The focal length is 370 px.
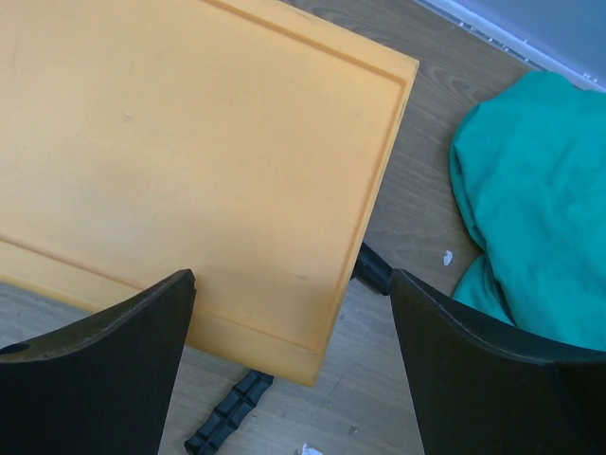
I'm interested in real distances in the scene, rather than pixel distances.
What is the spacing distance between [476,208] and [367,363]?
15.7cm

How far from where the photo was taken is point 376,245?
32.0 centimetres

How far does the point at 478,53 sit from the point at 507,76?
3.6cm

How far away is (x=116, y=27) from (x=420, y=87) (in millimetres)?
272

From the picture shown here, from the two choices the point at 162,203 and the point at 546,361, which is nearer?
the point at 546,361

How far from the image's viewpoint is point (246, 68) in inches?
6.76

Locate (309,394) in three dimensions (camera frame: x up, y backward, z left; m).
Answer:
(-0.131, -0.294, -0.003)

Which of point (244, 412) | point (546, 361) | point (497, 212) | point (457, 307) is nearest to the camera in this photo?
point (546, 361)

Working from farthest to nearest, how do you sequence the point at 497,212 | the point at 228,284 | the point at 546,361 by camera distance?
1. the point at 497,212
2. the point at 228,284
3. the point at 546,361

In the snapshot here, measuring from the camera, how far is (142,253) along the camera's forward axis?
0.502ft

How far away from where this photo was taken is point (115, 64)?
6.42 inches

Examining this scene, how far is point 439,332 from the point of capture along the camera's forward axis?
3.67 inches

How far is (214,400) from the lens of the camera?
11.11 inches

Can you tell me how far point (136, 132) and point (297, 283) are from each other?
0.096 m

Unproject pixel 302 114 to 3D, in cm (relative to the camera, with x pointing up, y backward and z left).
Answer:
(5.3, -17.2, 0.1)

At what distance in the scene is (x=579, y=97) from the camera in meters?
0.325

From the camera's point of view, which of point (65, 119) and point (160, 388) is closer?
point (160, 388)

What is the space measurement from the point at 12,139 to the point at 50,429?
0.135 meters

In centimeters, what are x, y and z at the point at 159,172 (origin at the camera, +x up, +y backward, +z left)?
(2.5, -15.9, 6.3)

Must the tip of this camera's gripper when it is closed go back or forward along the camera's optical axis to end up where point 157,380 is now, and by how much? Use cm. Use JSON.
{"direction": "back", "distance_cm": 3.6}

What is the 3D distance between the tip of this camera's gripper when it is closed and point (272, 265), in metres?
0.014

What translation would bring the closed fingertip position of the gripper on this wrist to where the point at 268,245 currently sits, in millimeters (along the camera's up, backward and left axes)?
(13, -12, 10)

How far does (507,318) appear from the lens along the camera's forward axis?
0.305 metres

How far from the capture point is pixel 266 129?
0.169 metres

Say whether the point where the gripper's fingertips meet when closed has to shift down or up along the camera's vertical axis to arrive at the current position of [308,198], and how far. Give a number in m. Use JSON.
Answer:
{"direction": "up", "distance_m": 0.033}

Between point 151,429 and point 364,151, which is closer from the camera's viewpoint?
point 151,429

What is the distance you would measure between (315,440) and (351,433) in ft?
0.096
